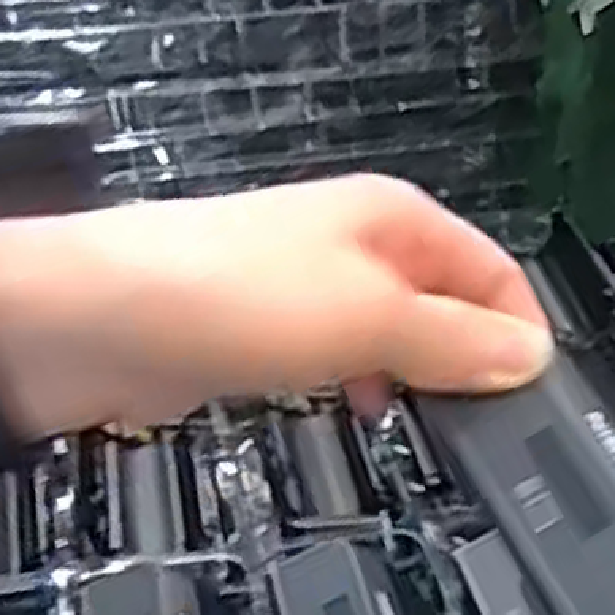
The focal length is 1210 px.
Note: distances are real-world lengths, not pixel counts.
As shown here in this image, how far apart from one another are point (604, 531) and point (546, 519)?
0.045ft

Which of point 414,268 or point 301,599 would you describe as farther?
point 301,599

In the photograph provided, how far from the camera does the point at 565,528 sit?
0.903ft

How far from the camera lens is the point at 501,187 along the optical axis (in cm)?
64.7

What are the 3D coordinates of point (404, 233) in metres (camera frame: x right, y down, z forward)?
(0.022, -0.017, 0.274)

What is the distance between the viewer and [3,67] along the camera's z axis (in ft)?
1.802

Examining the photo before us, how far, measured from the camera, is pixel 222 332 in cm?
25.8

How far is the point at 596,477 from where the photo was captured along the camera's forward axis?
0.274 meters

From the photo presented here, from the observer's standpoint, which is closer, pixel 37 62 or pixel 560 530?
pixel 560 530

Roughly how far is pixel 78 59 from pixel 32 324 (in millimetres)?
334

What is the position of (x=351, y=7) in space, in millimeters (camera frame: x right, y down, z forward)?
(21, -146, 583)

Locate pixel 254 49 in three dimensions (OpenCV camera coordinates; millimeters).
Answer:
(-25, -123, 574)

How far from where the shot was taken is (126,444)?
0.458 m

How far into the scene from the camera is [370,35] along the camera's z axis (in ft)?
1.968

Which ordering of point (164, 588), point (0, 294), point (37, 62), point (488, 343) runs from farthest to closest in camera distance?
1. point (37, 62)
2. point (164, 588)
3. point (488, 343)
4. point (0, 294)

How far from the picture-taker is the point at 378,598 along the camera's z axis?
1.187 feet

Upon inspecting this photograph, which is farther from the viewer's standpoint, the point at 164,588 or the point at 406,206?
the point at 164,588

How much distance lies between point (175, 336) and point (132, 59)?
1.075ft

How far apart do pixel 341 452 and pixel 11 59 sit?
242mm

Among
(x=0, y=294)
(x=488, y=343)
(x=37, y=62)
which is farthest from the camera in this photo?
(x=37, y=62)

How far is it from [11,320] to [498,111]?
0.428 meters

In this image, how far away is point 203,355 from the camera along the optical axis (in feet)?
0.861

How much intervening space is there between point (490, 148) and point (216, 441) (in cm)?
26.4
